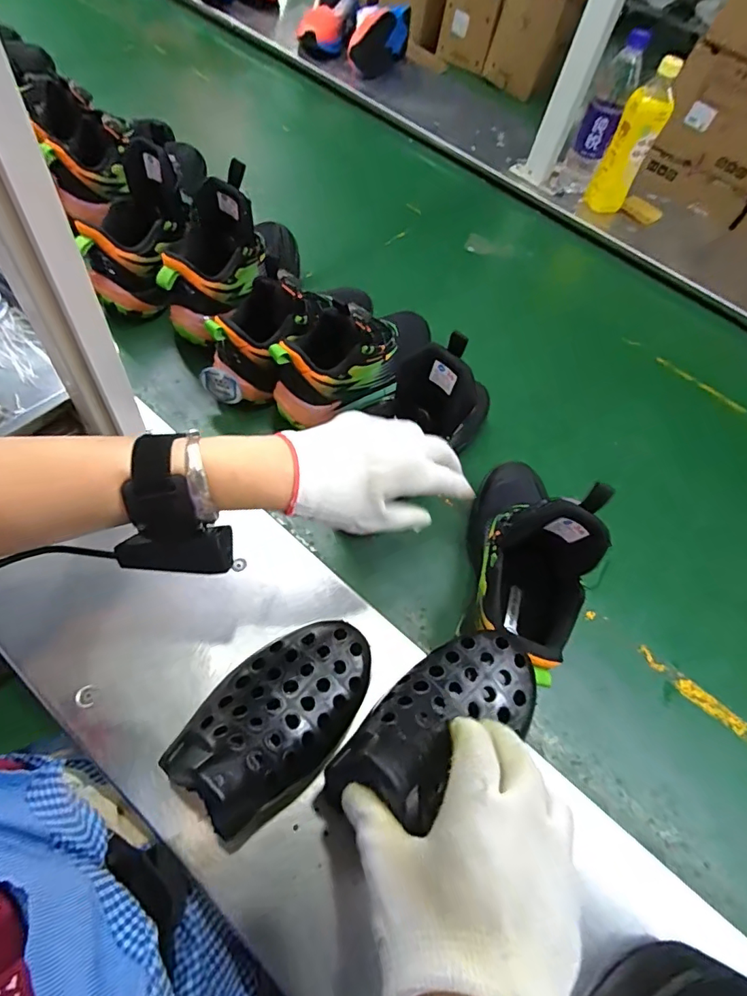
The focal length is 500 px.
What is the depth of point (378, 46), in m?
1.01
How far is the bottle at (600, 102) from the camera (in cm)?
87.0
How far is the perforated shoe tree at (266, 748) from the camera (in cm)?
31.8
